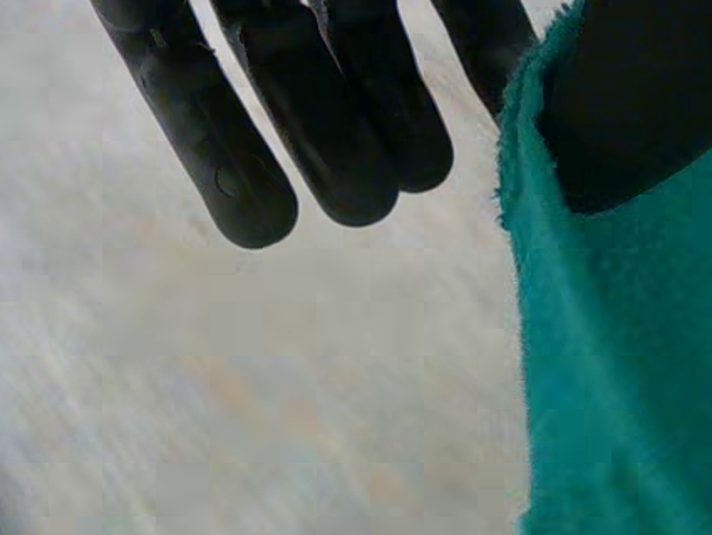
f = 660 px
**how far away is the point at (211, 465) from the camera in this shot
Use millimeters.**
583 millimeters

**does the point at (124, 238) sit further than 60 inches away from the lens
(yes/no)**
No

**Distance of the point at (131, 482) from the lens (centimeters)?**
59.6 centimeters

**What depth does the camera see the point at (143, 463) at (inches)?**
23.6 inches

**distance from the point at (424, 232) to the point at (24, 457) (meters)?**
0.411 meters

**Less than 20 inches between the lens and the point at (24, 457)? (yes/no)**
No

